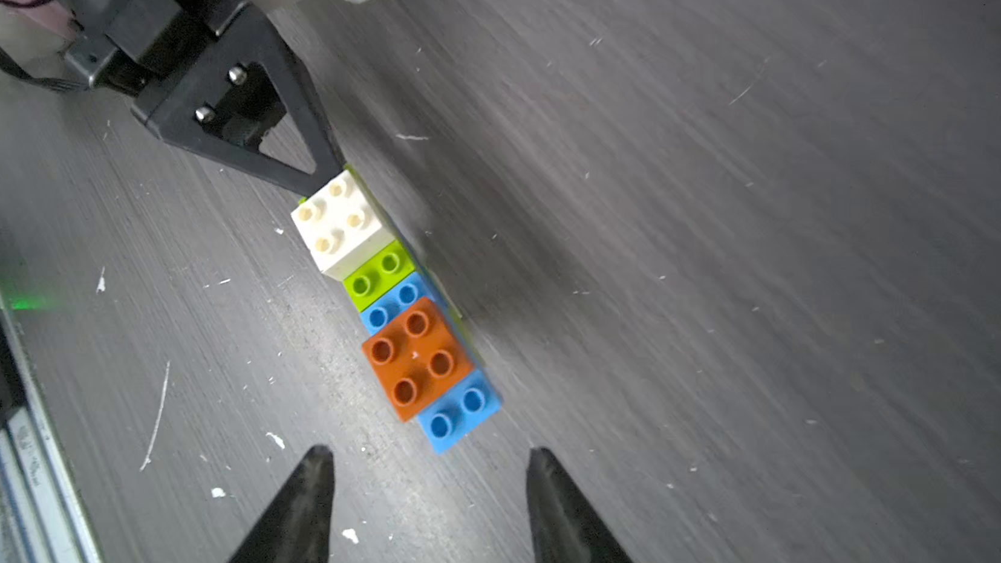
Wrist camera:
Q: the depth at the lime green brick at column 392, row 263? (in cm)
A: The lime green brick at column 392, row 263 sits about 17.6 cm away.
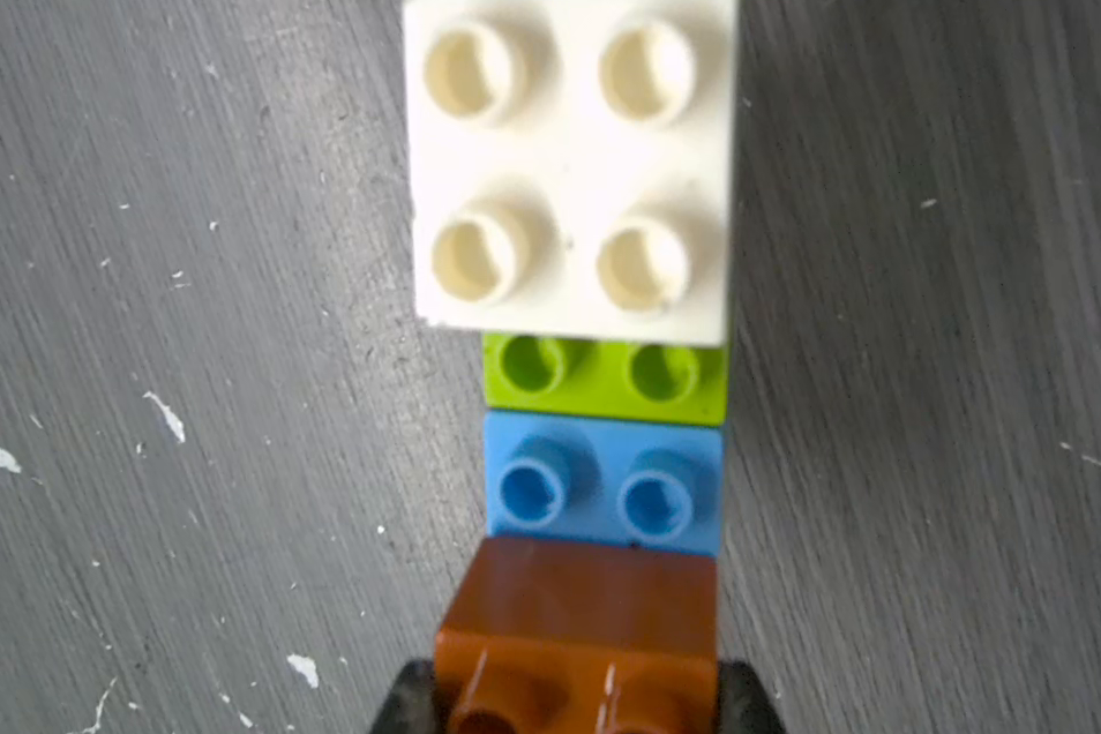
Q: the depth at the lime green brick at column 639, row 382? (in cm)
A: The lime green brick at column 639, row 382 sits about 9.1 cm away.
